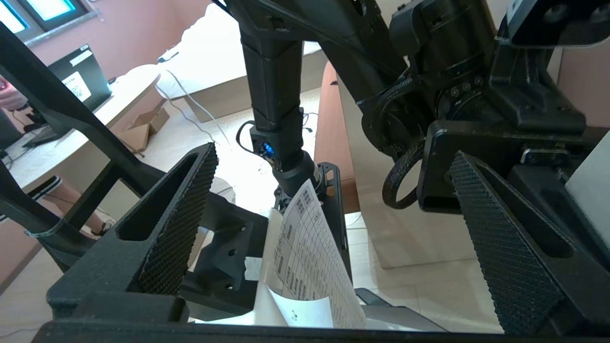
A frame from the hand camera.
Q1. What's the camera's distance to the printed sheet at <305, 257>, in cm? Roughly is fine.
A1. 32 centimetres

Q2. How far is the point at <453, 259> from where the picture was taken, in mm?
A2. 1014 millimetres

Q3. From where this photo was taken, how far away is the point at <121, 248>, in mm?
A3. 71 millimetres

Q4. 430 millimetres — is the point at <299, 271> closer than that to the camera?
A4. yes

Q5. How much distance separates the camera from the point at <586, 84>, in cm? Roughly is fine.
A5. 57 centimetres

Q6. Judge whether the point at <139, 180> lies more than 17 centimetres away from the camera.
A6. yes

